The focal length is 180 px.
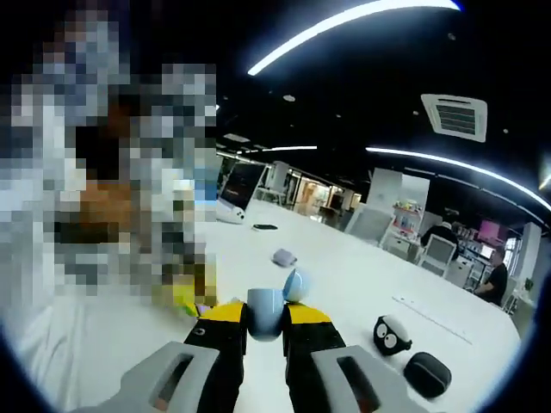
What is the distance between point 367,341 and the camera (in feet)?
0.65

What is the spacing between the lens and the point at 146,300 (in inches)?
7.18

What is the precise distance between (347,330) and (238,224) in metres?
0.54

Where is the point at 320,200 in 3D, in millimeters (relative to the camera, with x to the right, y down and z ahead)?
(1571, -532, 5279)

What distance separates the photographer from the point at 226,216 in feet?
2.24

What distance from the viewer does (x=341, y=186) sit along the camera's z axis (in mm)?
5127

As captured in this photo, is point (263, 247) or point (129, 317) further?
point (263, 247)

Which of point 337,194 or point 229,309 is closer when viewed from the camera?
point 229,309

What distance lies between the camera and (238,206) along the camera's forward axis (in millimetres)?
803

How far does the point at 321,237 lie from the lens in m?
0.85

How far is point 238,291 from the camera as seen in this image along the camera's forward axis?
0.914 ft

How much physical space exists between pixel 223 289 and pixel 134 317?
0.493ft

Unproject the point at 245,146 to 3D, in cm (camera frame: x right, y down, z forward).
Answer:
(-68.8, -219.0, 527.7)

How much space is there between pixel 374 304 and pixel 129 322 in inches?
17.01

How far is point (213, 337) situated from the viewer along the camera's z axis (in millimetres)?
64

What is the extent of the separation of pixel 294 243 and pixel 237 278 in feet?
1.12

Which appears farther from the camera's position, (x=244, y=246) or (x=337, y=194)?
(x=337, y=194)

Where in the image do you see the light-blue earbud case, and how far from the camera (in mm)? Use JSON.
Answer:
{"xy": [265, 311], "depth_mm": 93}
